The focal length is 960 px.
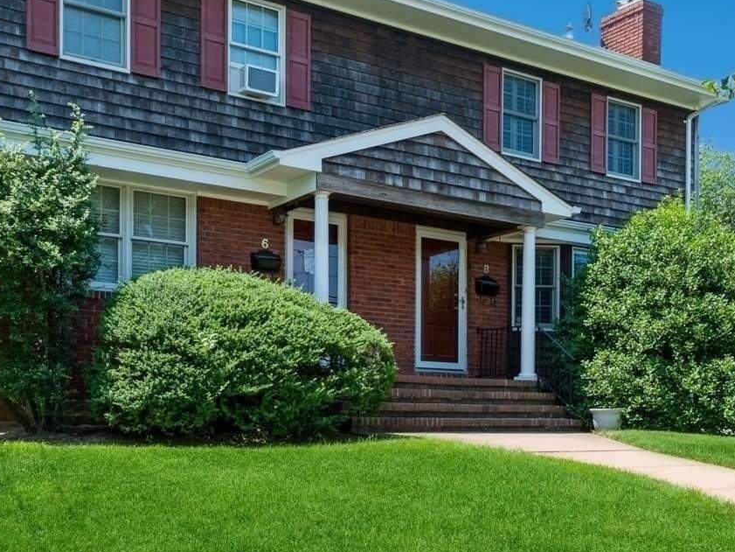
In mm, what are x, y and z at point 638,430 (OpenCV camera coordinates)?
(3121, 1787, 11192)

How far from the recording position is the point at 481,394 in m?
11.8

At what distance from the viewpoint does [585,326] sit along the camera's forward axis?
13021mm

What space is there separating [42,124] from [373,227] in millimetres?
4646

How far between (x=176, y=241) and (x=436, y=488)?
5.85 m

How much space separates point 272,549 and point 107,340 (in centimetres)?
437

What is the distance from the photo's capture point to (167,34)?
36.5ft

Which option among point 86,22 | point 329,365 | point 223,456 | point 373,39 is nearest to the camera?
point 223,456

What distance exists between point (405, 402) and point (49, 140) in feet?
15.7

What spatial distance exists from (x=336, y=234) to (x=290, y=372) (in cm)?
442

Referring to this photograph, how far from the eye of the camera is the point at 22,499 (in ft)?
18.5

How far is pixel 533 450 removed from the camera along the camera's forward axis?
29.8ft

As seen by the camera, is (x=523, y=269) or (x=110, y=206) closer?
(x=110, y=206)

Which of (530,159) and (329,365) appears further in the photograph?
(530,159)

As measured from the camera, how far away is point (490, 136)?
1407 centimetres

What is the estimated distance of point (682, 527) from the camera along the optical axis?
5737 mm

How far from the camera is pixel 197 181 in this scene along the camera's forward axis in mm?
10953

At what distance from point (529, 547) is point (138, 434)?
463 cm

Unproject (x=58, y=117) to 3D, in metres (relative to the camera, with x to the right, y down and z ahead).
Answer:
(-3.34, -1.71, 10.29)

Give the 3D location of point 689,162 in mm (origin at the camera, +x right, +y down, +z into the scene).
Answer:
(5528, -1955, 16800)

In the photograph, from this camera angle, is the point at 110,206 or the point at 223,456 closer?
the point at 223,456

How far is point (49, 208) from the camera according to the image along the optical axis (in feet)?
29.4

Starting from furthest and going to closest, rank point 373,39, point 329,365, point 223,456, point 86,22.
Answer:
point 373,39
point 86,22
point 329,365
point 223,456
